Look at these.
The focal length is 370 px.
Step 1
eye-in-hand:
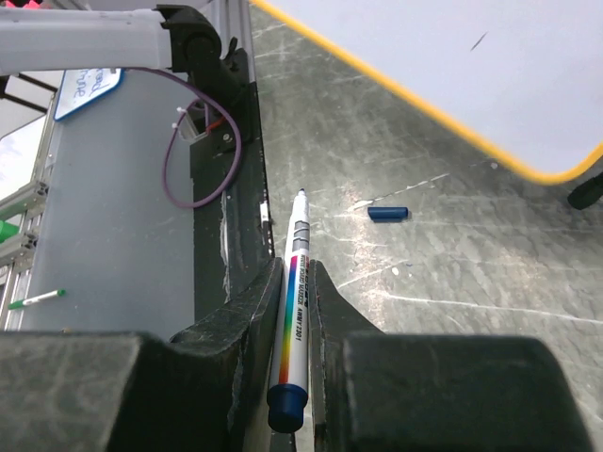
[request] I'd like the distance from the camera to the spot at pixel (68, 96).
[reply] 85.3 centimeters
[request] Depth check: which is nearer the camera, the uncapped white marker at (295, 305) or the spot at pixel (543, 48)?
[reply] the uncapped white marker at (295, 305)
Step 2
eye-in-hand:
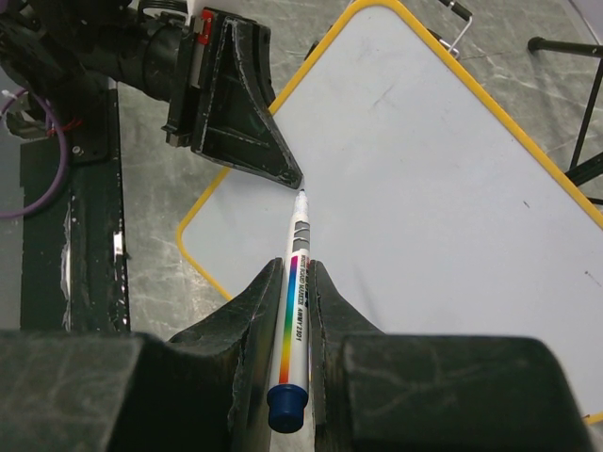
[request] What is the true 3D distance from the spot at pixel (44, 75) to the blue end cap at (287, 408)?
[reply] 47.7 centimeters
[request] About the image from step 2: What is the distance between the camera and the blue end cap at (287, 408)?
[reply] 8.6 centimeters
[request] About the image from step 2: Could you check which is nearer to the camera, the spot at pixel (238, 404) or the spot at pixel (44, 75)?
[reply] the spot at pixel (238, 404)
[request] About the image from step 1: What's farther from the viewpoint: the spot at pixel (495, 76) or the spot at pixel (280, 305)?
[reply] the spot at pixel (495, 76)
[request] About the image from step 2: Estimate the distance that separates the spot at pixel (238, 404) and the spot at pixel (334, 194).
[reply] 23.7 centimeters
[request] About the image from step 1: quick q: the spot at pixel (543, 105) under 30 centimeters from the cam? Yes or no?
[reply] yes
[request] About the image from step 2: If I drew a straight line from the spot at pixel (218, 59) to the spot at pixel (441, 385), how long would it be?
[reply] 25.6 centimeters
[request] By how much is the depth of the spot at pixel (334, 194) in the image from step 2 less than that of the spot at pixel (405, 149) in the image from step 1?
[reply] 12.0 centimeters
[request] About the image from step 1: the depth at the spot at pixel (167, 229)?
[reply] 54.0 centimeters
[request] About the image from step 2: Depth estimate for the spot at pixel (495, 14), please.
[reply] 58.1 centimeters
